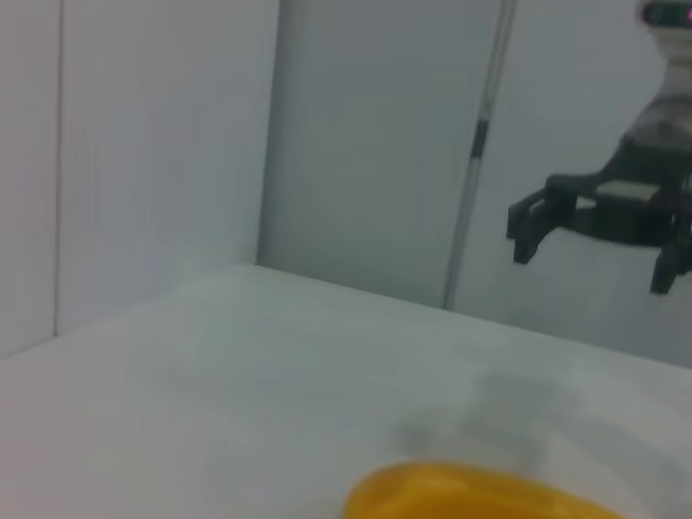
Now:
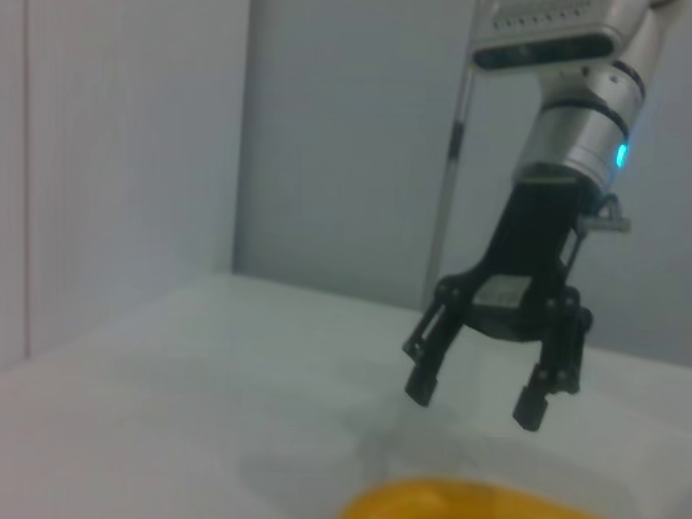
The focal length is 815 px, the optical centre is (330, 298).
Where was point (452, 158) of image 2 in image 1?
[475, 156]
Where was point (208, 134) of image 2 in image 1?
[235, 128]
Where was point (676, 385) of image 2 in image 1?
out of view
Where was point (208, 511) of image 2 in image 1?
[222, 487]
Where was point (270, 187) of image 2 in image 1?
[295, 181]
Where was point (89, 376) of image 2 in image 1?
[112, 357]
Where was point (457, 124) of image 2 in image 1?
[482, 121]
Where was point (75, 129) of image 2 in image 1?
[106, 117]
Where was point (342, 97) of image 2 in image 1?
[368, 94]
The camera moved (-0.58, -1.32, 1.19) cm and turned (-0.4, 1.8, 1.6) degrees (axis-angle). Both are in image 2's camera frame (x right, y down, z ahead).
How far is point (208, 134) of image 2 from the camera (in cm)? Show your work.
Match in image 1: (235, 128)
Lens distortion: small
Without the rotation = (235, 128) rotated by (0.4, -1.8, -1.6) degrees = (204, 124)
Parallax in y = 124 - 134 = -10 px
Pixels from centre = 124 - 298 = -174 px
Depth = (focal length * move down - pixels from centre * move ahead) / parallax = (815 * (-1.32) - (-174) * 1.19) / (-10) = (-1075.8 - (-207.06)) / (-10) = -868.74 / (-10) = 86.9 cm
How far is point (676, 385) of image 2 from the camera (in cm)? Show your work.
Match in image 1: out of view, so can't triangulate
Depth by eye ~ 79.6 cm
